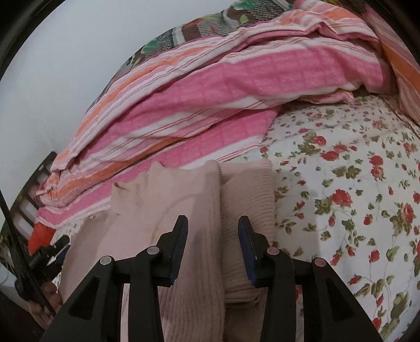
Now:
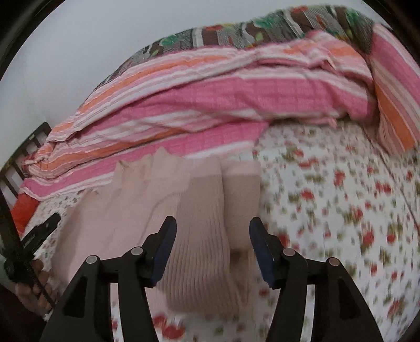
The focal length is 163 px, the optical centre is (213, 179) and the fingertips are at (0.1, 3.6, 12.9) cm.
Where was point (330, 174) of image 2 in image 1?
[364, 160]
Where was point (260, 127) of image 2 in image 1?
[266, 117]
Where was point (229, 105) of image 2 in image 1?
[221, 97]
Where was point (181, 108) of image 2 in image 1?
[168, 112]
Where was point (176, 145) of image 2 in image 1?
[171, 155]
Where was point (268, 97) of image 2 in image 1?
[266, 78]
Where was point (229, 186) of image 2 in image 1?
[231, 194]
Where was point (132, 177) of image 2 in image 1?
[128, 198]
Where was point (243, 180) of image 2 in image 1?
[248, 184]
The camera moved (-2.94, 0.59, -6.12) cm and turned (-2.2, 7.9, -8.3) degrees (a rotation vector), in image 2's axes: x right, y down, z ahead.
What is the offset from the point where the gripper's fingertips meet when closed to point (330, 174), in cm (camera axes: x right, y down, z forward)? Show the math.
Same point in image 1: (364, 160)
Lens distortion: too large to triangulate
Depth ≈ 20.2 cm
Right of the camera ≈ 17.9 cm
Down from the camera ≈ -0.8 cm
Offset = (right, down, depth) - fingertips = (17.9, -0.8, 20.2) - (0.1, 3.6, 12.9) = (17.8, -4.4, 7.3) cm
If I closed now, would that point be between the fingertips? no
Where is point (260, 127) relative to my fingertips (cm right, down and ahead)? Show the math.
Same point in image 1: (266, 117)
Lens distortion: small
Without the rotation = (266, 117) rotated by (2.2, -7.9, 8.3) degrees = (251, 119)
Shift in x = 251 - 260 = -9 px, too small to triangulate
Depth ≈ 32.0 cm
Right of the camera ≈ 10.0 cm
Down from the camera ≈ -10.8 cm
Offset = (right, down, depth) - fingertips = (10.0, -10.8, 32.0) - (0.1, 3.6, 12.9) = (9.9, -14.4, 19.1) cm
If I closed now, would that point be between the fingertips? no
